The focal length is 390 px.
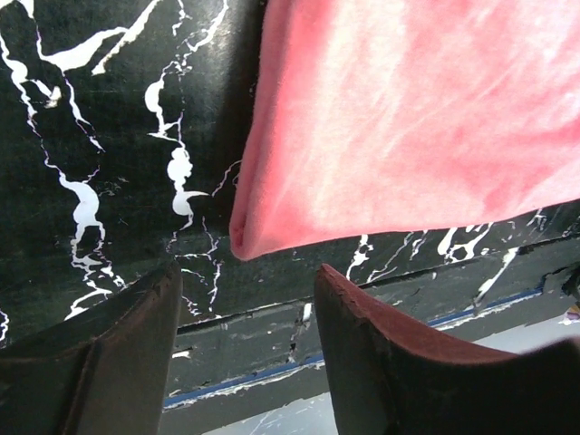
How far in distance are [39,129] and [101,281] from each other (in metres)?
0.067

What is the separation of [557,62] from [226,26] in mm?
122

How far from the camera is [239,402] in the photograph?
263 millimetres

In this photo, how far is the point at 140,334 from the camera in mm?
94

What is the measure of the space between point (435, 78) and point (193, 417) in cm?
23.9

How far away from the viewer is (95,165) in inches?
4.67

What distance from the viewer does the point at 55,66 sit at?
0.319 ft

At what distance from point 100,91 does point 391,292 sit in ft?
0.699

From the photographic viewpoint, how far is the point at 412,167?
0.545 ft

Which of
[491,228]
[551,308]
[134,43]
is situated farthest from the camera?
[551,308]

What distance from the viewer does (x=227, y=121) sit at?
0.130m

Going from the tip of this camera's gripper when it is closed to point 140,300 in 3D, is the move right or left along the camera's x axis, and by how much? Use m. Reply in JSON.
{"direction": "left", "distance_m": 0.022}

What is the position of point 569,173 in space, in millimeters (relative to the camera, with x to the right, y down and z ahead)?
(131, -21, 197)

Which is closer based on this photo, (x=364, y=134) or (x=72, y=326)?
(x=72, y=326)

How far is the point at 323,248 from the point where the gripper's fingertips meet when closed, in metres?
0.058

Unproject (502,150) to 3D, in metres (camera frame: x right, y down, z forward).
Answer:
(0.088, -0.028, 0.173)

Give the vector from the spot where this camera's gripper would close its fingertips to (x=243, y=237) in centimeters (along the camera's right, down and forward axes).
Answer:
(0.0, -1.2, -0.6)

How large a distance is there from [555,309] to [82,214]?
0.468m

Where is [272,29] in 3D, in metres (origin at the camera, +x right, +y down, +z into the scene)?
(-0.005, -0.052, 0.108)

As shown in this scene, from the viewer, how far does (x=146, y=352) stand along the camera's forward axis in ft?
0.324

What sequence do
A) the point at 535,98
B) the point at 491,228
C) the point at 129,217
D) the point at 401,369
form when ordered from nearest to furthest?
the point at 401,369 → the point at 129,217 → the point at 535,98 → the point at 491,228

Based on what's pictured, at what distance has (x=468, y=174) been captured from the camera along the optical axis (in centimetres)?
17.7

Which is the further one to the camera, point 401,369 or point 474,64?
point 474,64

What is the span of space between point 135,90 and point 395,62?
0.265 feet

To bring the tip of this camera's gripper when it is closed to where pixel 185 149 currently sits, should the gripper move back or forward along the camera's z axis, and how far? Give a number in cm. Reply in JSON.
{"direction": "back", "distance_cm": 1.9}

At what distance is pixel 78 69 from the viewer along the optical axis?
100mm

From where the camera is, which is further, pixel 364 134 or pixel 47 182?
pixel 364 134
